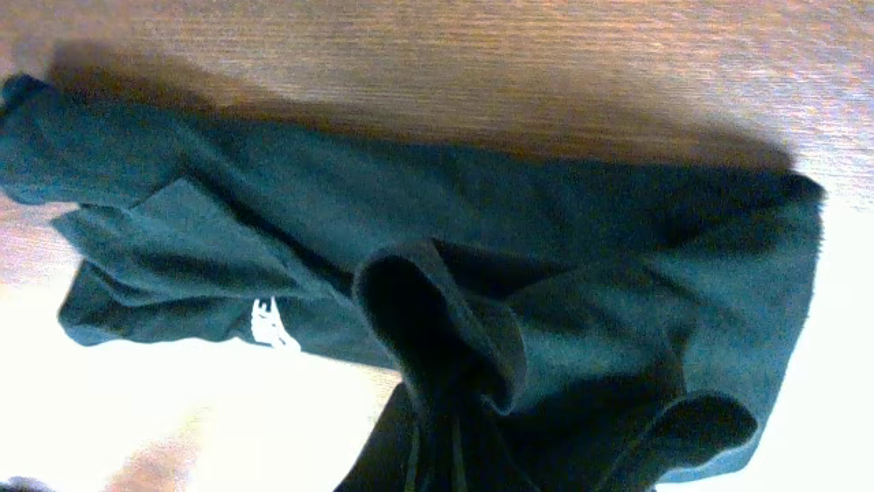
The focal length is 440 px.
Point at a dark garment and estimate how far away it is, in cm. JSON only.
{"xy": [605, 362], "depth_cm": 15.3}
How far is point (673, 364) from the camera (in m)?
0.162
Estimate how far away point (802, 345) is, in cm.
18.5
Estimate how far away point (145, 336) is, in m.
0.255
